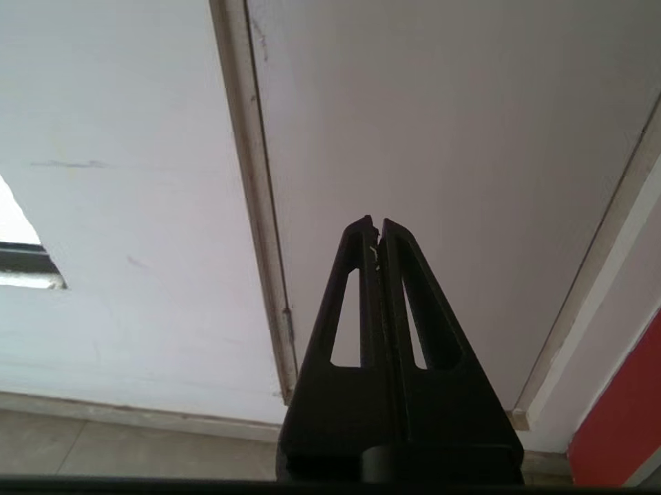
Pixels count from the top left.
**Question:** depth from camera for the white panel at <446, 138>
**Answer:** about 60.8 cm

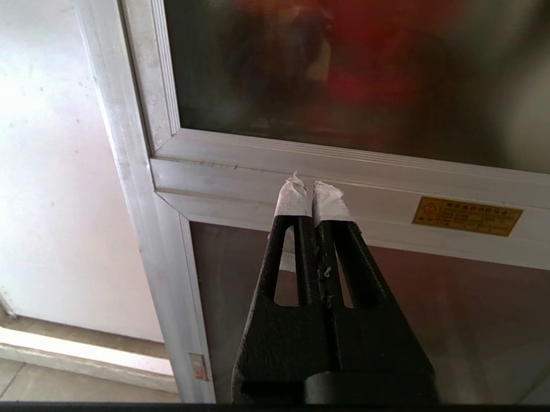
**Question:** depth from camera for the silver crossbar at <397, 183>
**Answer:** about 34.2 cm

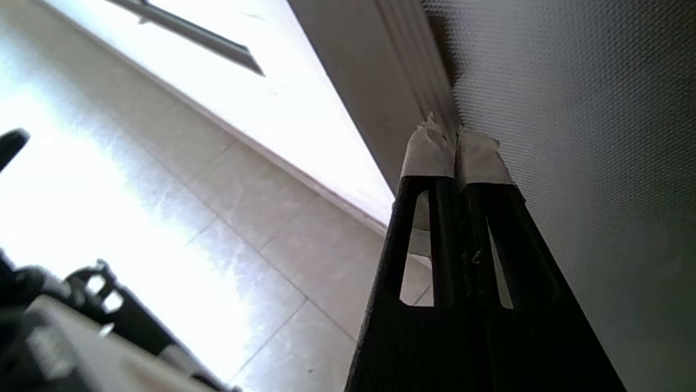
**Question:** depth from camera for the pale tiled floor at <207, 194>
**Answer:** about 218.3 cm

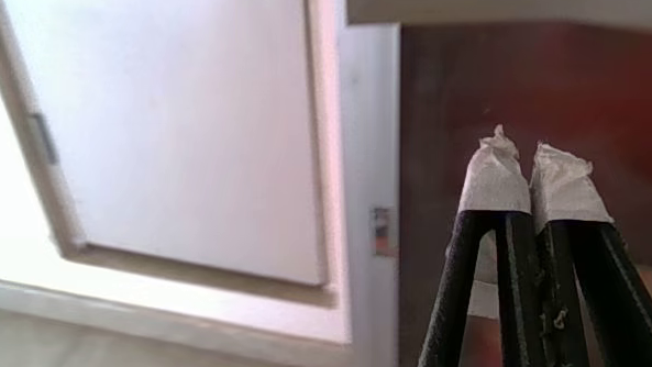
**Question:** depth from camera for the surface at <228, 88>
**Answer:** about 118.1 cm

